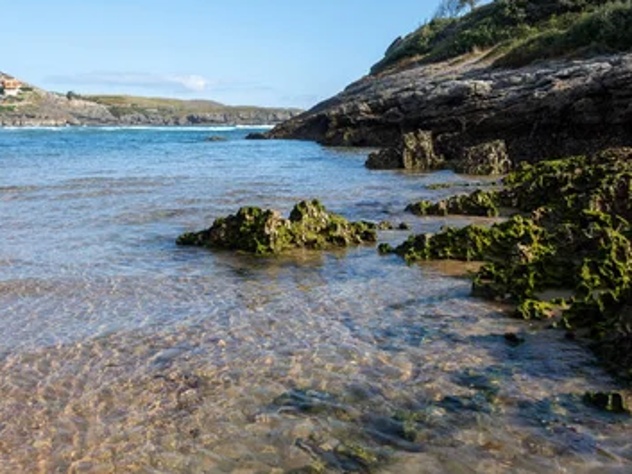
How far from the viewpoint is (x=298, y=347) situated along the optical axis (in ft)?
19.6

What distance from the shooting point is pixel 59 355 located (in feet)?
19.0

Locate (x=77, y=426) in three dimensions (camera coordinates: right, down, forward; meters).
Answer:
(-1.65, 1.31, 4.48)

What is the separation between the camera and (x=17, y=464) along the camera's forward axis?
13.0 feet

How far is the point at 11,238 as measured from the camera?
11.2 meters

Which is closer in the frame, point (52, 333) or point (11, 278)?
point (52, 333)

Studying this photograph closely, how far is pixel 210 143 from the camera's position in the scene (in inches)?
2218

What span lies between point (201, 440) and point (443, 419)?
1.64 m

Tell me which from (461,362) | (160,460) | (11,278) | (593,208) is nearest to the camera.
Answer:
(160,460)

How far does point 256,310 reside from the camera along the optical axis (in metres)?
7.17

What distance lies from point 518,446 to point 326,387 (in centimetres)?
148

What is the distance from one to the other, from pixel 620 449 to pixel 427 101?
3100cm

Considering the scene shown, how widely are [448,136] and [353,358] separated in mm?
23857

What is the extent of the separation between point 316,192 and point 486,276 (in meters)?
10.8

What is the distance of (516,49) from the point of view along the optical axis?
42.0 metres

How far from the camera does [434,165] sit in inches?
1013

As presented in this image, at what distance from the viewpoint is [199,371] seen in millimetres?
5449

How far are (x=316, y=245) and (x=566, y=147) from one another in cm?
1507

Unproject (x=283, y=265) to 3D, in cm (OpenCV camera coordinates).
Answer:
(-47, 40, 937)

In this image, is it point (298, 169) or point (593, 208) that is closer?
point (593, 208)

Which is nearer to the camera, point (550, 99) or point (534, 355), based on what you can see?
point (534, 355)

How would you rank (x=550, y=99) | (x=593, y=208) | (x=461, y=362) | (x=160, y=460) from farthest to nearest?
(x=550, y=99)
(x=593, y=208)
(x=461, y=362)
(x=160, y=460)

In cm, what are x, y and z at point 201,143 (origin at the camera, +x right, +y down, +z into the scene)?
(-1003, -813, 5688)
